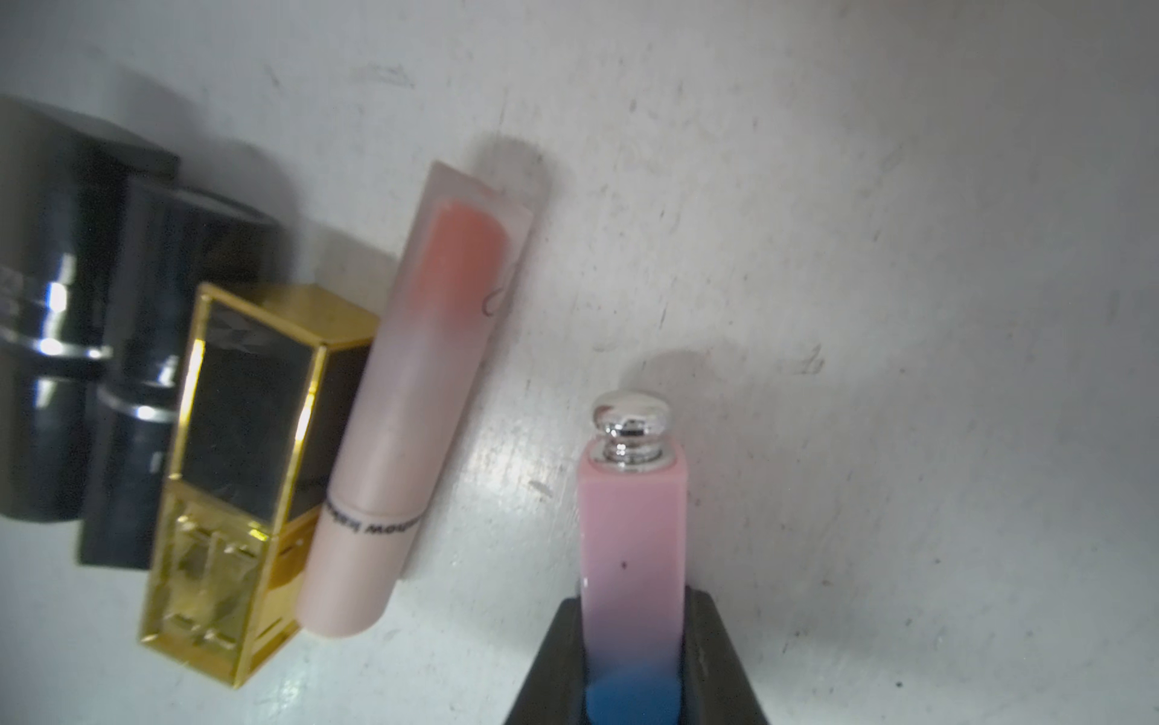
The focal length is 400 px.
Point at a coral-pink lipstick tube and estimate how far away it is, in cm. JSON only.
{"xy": [468, 232], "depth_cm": 6.8}
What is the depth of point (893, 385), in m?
0.081
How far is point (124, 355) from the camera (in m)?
0.074
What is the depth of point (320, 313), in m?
0.077
